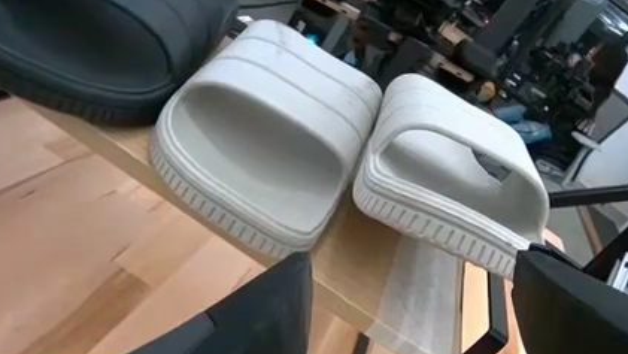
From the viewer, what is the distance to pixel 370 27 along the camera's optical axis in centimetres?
42.0

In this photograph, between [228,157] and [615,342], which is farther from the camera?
[228,157]

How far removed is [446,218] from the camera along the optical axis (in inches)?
7.62

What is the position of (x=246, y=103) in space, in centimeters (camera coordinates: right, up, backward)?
(-3.2, 3.6, -24.3)

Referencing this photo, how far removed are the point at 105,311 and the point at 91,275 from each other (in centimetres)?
3.2

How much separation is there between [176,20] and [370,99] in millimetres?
115

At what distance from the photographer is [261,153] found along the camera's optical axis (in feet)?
0.79

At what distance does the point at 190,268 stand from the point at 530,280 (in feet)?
1.16

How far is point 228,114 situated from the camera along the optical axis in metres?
0.24

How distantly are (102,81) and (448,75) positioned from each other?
316 millimetres

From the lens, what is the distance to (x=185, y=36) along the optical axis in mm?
254

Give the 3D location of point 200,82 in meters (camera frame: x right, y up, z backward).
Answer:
(-0.051, 0.043, -0.231)

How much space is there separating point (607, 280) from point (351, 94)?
69.3cm

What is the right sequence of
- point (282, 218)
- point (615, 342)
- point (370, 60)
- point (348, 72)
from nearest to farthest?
point (615, 342) < point (282, 218) < point (348, 72) < point (370, 60)

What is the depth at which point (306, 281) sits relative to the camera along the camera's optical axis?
0.10 m

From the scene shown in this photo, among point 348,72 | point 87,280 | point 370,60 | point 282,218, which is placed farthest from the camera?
point 370,60

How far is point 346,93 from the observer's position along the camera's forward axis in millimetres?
280

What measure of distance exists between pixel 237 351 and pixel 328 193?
0.579ft

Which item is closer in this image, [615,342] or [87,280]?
[615,342]

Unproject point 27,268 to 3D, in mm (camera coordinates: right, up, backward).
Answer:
(-187, -60, -340)

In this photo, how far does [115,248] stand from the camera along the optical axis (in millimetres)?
388

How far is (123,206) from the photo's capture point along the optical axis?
1.401ft
